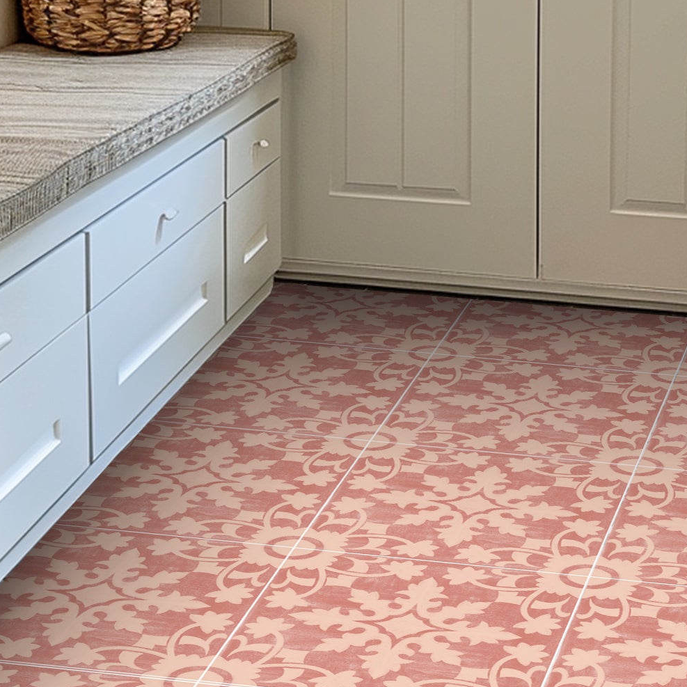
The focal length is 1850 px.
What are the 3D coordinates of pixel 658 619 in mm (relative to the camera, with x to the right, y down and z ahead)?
(445, 391, 2614)

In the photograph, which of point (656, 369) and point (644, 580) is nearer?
point (644, 580)

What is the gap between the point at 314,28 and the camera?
13.4 feet

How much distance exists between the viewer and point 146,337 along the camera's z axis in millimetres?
3074

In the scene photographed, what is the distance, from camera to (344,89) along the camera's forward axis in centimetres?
408

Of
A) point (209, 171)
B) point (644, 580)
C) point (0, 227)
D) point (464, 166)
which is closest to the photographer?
point (0, 227)

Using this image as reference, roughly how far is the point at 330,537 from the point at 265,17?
1591 millimetres

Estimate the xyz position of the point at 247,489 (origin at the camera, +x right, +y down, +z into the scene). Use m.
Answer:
(-0.16, 0.24, 3.08)

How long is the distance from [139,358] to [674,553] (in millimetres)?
918

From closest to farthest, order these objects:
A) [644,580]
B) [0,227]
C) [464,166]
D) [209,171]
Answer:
[0,227]
[644,580]
[209,171]
[464,166]

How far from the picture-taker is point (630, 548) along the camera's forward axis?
2.86 meters

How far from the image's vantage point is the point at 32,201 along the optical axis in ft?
8.01

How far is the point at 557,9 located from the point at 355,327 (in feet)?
2.57

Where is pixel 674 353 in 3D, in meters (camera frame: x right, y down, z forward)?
(0.67, 0.02, 3.80)

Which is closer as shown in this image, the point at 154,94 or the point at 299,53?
the point at 154,94

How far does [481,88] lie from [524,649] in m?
1.75

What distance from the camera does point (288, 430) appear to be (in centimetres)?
336

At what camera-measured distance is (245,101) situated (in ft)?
12.0

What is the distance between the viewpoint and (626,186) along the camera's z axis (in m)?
3.96

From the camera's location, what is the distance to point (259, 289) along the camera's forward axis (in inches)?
151

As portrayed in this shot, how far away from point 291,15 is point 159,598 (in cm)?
179

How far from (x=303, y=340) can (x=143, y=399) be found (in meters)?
0.84
